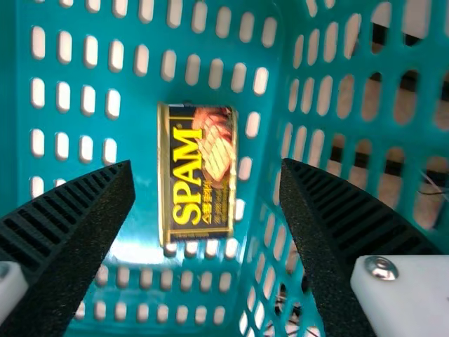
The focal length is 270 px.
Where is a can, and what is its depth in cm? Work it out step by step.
Location: (198, 172)
Endpoints: (197, 107), (197, 239)
Apparent size = 239 - 107 = 132 px
Physical size ~ 8.3 cm
Depth = focal length * physical size / apparent size = 270 * 8.3 / 132 = 17.0 cm
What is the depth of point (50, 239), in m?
0.08
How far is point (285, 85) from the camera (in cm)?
20.1
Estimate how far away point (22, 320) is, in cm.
6.4
